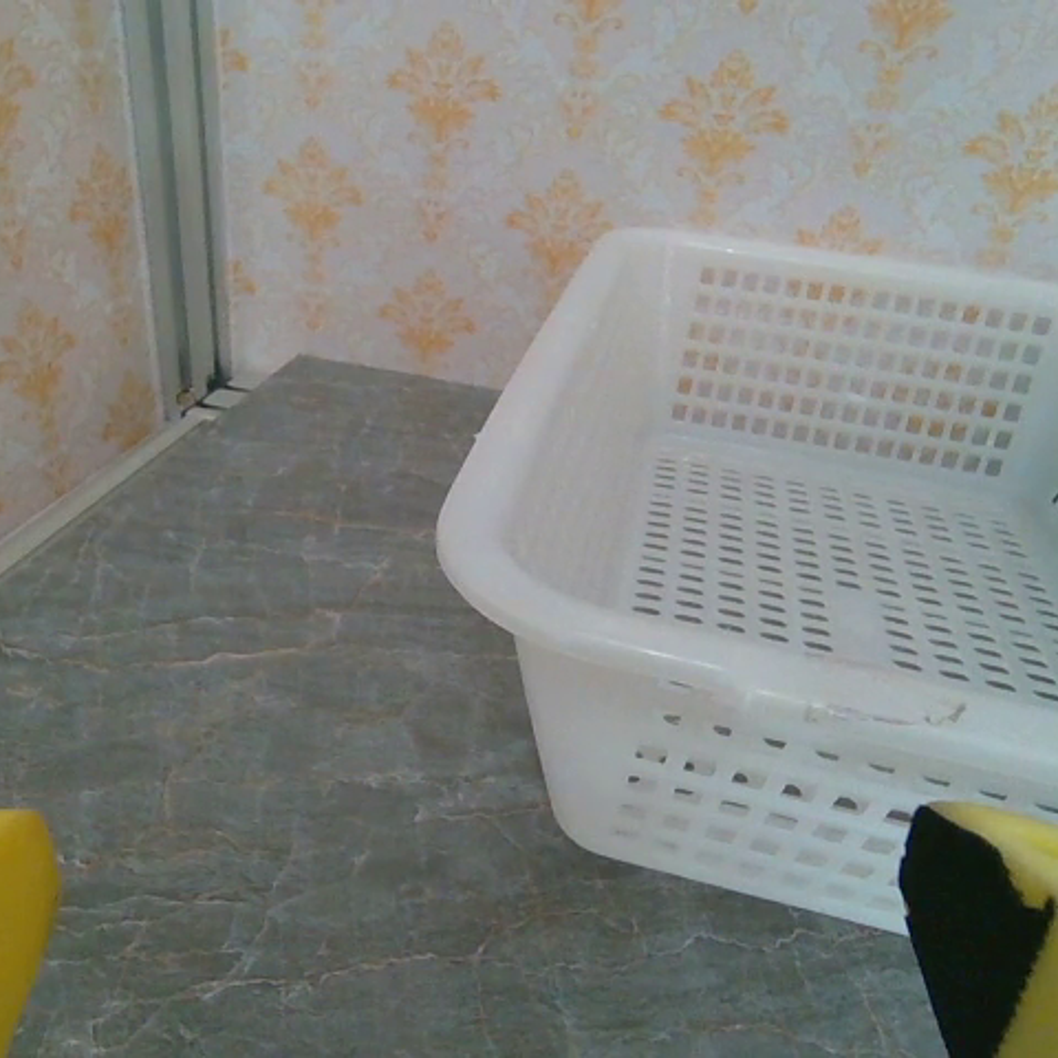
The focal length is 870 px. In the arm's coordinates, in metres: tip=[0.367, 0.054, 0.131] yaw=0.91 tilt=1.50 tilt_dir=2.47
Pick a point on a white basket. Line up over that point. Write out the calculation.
White basket: pixel (812, 523)
Where the gripper would land: below the picture
Offset right in the picture ~ 0.166 m
Offset up in the picture ~ 0.280 m
Picture right, in the arm's axes = (cos(yaw), sin(yaw)) = (cos(0.91), sin(0.91)) = (0.614, 0.790)
Picture up, in the arm's axes = (-sin(yaw), cos(yaw)) = (-0.790, 0.614)
Move = offset right * picture right + offset up * picture up = 0.166 * (0.614, 0.790) + 0.280 * (-0.790, 0.614) = (-0.119, 0.303) m
New position = tip + move = (0.367, 0.054) + (-0.119, 0.303) = (0.248, 0.357) m
Length of the move = sqrt((-0.119)**2 + 0.303**2) = 0.326 m
Already lined up (within 0.02 m)? 0.326 >= 0.02, so no
